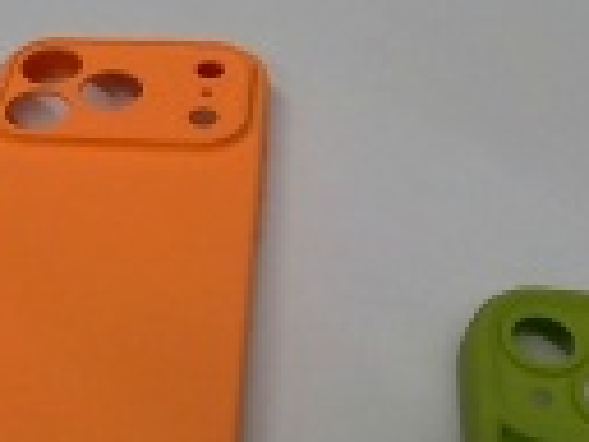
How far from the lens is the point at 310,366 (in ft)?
0.718

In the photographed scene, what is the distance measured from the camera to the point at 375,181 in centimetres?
26.3

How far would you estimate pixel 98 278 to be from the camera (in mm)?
218

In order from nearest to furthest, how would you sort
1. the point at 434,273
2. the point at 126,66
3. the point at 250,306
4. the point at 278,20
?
1. the point at 250,306
2. the point at 434,273
3. the point at 126,66
4. the point at 278,20

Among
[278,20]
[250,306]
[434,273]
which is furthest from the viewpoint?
[278,20]

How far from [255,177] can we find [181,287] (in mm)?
40

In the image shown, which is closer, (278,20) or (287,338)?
(287,338)

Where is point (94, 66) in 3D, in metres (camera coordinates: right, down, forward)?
(-0.055, -0.042, 0.270)

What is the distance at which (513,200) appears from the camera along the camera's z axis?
26.0cm

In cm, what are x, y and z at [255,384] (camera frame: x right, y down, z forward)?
(-0.9, 3.5, 21.5)

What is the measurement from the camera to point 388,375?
0.716 feet

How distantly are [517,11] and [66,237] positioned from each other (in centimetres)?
16.5

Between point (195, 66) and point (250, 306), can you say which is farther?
point (195, 66)

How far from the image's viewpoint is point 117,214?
23.2 centimetres

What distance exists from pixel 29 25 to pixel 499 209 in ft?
0.500

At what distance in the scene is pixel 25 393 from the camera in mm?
194

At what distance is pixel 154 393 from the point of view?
0.197 metres

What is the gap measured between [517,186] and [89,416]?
0.127 meters

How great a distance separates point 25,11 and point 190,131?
0.096m

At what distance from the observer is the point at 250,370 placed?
217mm

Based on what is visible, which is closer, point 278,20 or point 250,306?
point 250,306

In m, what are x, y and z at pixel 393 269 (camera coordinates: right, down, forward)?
(0.022, 0.012, 0.241)
